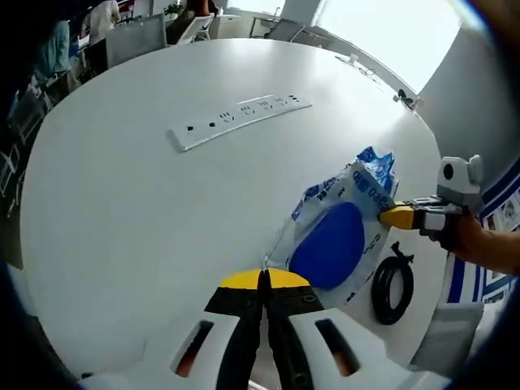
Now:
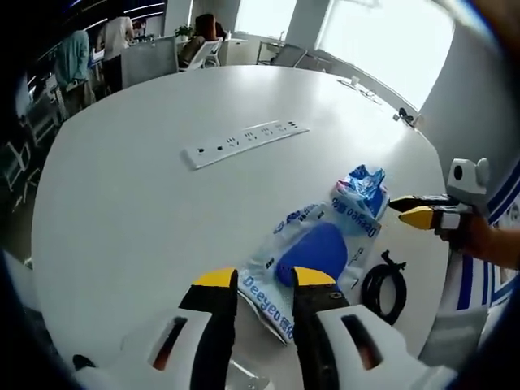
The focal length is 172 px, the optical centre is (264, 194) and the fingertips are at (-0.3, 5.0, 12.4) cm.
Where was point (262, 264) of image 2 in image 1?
[279, 257]
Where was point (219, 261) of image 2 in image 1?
[228, 253]
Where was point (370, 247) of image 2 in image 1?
[385, 235]
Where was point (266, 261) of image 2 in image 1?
[281, 253]
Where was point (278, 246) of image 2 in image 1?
[294, 234]
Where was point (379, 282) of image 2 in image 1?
[390, 275]
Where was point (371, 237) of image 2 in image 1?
[385, 225]
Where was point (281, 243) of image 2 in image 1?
[297, 230]
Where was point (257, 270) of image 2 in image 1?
[274, 263]
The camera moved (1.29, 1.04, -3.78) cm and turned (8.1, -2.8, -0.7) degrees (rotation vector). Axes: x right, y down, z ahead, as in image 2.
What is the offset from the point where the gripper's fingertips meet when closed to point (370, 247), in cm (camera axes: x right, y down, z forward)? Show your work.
Match in image 1: (385, 235)
Lens distortion: too large to triangulate
Depth by eye ≈ 21.0 cm
Right of the camera ≈ 15.6 cm
Down from the camera ≈ 7.9 cm
From the fingertips = (right, down, depth) − fingertips = (15.6, 7.9, 21.0) − (-0.3, 5.0, 12.4) = (15.9, 2.9, 8.6) cm
If I closed now, would that point be between the fingertips? no
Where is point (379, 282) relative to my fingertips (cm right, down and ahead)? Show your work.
Match in image 1: (390, 275)
Lens distortion: too large to triangulate
Depth by eye ≈ 18.9 cm
Right of the camera ≈ 17.1 cm
Down from the camera ≈ 13.2 cm
From the fingertips = (right, down, depth) − fingertips = (17.1, 13.2, 18.9) − (-0.3, 5.0, 12.4) = (17.4, 8.2, 6.5) cm
If I closed now, would that point be between the fingertips? no
